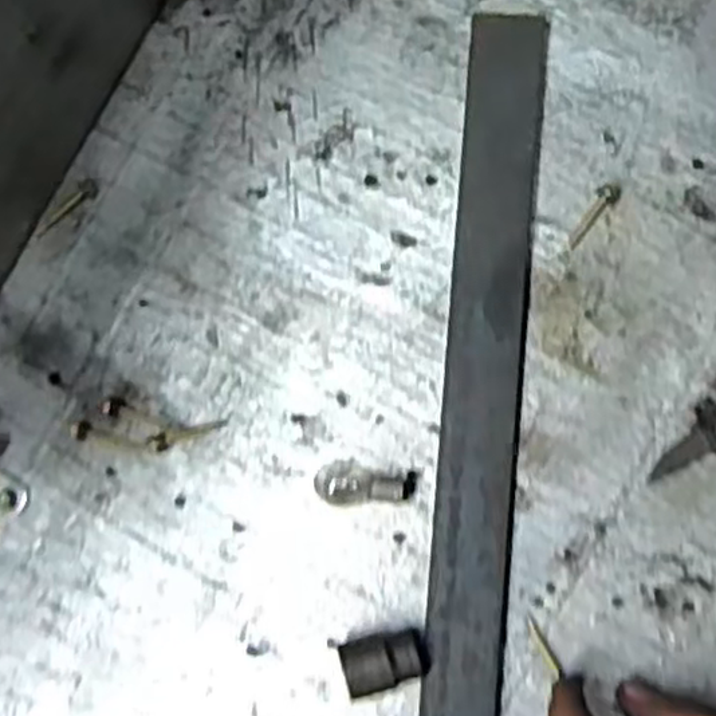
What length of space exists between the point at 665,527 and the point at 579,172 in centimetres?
18.7

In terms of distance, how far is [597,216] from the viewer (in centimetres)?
48.8

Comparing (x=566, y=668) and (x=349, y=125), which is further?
(x=349, y=125)

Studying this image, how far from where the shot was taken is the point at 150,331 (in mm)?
497

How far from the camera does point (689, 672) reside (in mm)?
454

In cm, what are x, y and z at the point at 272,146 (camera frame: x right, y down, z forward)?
(-4.7, -11.4, 50.7)

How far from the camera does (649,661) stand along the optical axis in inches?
17.92

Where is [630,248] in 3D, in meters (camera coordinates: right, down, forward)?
(0.139, -0.055, 0.486)

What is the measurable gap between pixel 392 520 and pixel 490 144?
0.658 feet

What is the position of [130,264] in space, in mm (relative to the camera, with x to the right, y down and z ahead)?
(-125, -51, 505)

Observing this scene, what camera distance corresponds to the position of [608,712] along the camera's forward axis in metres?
0.445

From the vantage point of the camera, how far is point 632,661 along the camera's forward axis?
0.456m

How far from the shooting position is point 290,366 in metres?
0.490

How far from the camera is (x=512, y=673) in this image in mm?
459

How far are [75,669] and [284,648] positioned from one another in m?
0.114

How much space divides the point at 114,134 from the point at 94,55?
0.143 ft

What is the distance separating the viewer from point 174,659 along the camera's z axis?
47.2cm

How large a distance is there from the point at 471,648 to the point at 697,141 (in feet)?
0.929

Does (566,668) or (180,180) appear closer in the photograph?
(566,668)

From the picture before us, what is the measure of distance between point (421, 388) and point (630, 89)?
0.621ft
